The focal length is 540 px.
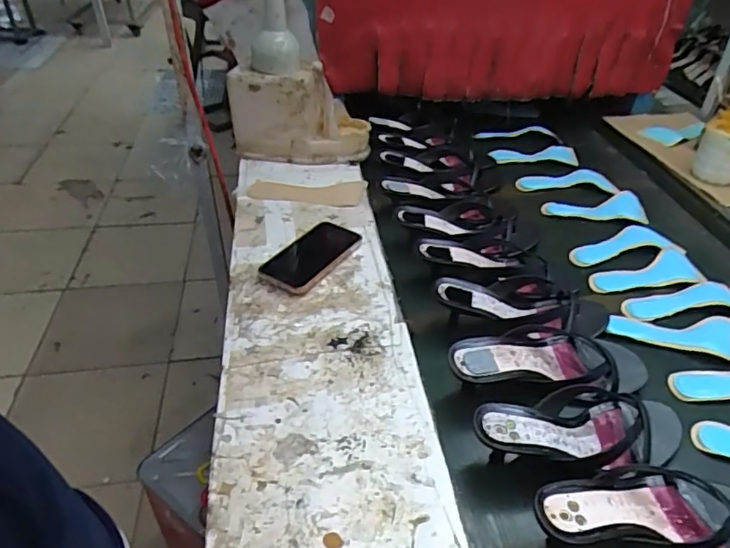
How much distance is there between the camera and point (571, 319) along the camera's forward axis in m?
0.713

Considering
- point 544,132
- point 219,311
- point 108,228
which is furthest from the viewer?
point 108,228

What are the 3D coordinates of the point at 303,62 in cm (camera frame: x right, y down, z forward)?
(-11.4, -39.9, 103.5)

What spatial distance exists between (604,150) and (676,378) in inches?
28.74

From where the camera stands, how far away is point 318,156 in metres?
1.058

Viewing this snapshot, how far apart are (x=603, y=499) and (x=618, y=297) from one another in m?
0.382

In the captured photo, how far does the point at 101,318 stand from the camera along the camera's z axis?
192.1 centimetres

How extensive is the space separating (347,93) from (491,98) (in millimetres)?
353

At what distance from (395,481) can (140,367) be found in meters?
1.359

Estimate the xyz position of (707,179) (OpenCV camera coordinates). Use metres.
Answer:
(0.730, -0.202, 1.097)

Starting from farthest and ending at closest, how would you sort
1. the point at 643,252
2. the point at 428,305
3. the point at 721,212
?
the point at 721,212 > the point at 643,252 > the point at 428,305

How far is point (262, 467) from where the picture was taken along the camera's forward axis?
0.551m

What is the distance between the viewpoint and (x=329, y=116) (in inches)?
42.30

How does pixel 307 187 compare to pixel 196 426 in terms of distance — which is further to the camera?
pixel 196 426

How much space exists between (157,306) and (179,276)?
0.151m

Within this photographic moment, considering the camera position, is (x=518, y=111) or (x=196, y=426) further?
(x=518, y=111)

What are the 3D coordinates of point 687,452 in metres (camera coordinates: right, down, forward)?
(0.359, 0.199, 0.575)

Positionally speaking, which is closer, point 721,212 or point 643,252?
point 643,252

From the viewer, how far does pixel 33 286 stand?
6.661 feet

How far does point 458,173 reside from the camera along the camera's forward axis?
1.020m

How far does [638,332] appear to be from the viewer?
73.3 cm

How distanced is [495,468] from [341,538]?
17.9 centimetres

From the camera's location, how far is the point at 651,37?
128.5 cm
